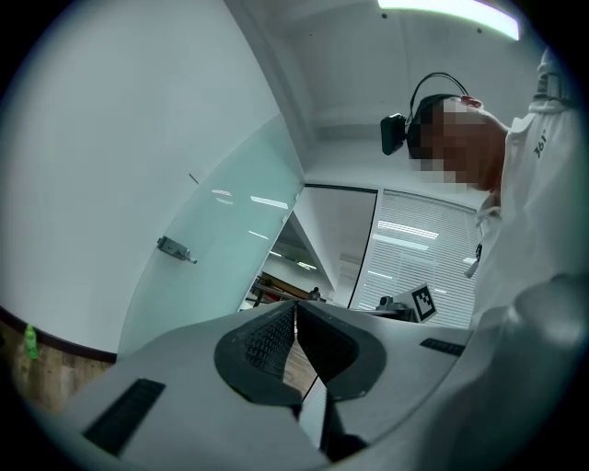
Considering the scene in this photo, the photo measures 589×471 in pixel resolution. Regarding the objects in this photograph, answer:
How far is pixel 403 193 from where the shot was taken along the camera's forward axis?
120.2cm

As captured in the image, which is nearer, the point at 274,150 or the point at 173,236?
the point at 173,236

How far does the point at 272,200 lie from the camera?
4.200 ft

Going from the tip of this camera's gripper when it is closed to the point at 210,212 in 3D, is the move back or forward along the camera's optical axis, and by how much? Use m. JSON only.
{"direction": "forward", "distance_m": 0.687}

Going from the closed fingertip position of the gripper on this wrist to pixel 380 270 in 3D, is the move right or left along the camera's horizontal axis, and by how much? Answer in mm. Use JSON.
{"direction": "right", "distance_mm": 657}

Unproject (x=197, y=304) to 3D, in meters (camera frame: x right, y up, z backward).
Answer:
(-0.645, -0.458, -0.757)

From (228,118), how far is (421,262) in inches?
71.23

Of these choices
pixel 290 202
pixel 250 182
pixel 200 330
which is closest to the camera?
pixel 200 330

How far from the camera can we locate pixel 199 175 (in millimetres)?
698

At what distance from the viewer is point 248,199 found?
1032mm

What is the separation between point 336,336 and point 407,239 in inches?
52.54

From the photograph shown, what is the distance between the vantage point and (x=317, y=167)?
5.699 feet

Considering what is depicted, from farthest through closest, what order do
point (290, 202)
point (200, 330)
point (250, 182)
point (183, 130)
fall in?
point (290, 202), point (250, 182), point (183, 130), point (200, 330)

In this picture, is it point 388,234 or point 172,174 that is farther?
point 388,234

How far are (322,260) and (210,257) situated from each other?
342.8cm

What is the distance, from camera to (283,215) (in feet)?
4.882

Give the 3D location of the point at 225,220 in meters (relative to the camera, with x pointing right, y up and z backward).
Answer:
(-0.476, 0.104, -0.902)

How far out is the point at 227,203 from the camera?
2.930 ft

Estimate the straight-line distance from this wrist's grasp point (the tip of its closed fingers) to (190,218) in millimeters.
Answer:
857

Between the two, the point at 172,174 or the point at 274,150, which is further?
the point at 274,150

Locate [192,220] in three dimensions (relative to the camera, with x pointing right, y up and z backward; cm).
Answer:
(-59.6, 8.8, -70.6)

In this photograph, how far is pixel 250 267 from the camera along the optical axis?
1.190 metres

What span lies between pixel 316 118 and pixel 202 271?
2.364 m

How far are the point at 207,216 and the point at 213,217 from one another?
1.77 inches

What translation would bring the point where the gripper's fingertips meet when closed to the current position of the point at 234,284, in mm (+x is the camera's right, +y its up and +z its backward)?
(-498, -349, -931)

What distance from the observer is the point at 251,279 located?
1231mm

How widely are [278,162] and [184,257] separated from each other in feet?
3.595
